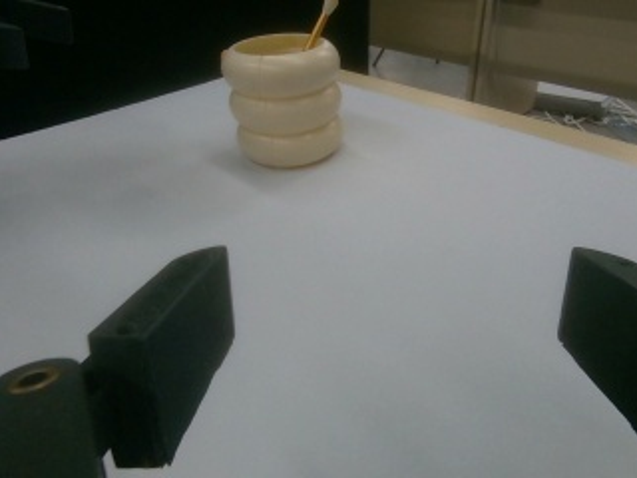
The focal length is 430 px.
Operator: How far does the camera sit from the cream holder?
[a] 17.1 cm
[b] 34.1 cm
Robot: [b]
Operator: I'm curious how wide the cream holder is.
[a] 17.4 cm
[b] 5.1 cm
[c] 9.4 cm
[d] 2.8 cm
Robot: [c]
